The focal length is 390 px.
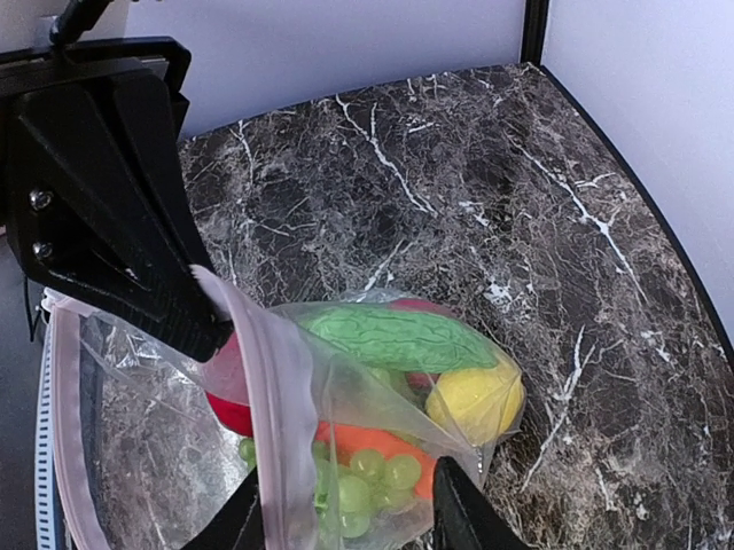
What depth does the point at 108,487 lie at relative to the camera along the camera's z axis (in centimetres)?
32.7

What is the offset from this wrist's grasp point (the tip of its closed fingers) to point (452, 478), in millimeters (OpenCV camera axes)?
(21, -6, -14)

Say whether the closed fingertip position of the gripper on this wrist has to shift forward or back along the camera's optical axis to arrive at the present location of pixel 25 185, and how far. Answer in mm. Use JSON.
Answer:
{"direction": "back", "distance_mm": 19}

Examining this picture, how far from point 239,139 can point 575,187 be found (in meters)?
0.48

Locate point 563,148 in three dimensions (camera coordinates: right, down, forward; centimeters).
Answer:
(27.9, -17.2, 45.9)

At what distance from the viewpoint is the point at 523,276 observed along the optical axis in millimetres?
381

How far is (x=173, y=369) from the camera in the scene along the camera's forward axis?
38.8 cm

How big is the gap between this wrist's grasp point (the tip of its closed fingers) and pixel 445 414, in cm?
17.9

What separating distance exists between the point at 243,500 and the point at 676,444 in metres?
0.40

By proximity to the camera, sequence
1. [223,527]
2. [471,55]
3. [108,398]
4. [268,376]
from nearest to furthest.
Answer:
[223,527]
[268,376]
[108,398]
[471,55]

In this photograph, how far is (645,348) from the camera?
0.32 meters

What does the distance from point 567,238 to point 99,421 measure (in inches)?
22.51

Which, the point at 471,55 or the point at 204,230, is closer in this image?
the point at 204,230

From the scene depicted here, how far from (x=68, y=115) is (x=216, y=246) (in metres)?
0.41

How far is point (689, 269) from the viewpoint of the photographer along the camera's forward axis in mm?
347

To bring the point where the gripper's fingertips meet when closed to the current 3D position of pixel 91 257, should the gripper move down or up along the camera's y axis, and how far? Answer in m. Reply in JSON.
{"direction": "up", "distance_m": 0.058}

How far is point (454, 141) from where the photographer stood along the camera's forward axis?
49.0 cm

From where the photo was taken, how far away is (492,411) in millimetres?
261

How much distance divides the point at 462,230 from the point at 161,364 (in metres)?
0.37

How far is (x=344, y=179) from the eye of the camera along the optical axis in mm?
484

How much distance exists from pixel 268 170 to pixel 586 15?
0.53 meters

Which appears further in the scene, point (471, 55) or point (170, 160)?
point (471, 55)

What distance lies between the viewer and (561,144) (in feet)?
1.52

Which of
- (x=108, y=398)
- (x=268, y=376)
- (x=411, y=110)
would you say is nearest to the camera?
(x=268, y=376)

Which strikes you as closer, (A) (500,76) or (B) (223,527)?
(B) (223,527)

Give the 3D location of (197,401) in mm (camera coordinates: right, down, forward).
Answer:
(-162, 128, 366)

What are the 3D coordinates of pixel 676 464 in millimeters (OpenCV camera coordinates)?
(304, 179, 257)
